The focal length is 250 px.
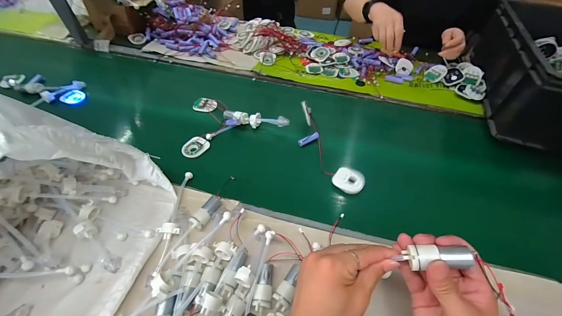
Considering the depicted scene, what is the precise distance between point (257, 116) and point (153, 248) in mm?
352

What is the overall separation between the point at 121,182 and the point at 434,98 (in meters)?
0.80

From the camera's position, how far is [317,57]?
0.79 metres

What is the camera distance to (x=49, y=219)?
423mm

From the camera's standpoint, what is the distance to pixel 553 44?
0.75 metres

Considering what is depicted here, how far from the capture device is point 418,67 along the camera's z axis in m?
0.79

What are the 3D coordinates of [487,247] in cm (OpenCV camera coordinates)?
(59.2, 25.7, 71.6)

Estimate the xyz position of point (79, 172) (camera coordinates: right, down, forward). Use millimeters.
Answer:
(-362, 26, 447)

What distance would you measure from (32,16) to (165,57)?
58.6 cm

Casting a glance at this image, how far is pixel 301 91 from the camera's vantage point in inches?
28.46

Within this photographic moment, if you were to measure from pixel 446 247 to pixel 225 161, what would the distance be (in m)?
0.46

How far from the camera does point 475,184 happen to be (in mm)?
701

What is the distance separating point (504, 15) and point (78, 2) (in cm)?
135.0

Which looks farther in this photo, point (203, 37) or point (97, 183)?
point (203, 37)

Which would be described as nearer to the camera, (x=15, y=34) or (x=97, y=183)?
(x=97, y=183)

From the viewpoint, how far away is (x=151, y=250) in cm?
40.3

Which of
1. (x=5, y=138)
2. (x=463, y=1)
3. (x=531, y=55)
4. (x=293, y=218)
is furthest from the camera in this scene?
(x=463, y=1)

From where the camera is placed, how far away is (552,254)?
668 millimetres

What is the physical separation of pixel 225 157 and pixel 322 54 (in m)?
0.46

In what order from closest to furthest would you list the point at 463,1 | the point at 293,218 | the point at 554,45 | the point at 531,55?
the point at 293,218
the point at 531,55
the point at 554,45
the point at 463,1

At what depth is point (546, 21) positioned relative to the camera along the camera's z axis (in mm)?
778

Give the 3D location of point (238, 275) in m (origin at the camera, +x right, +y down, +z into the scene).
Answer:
(-0.060, 0.167, 0.353)

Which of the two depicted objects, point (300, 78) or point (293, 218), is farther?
point (300, 78)
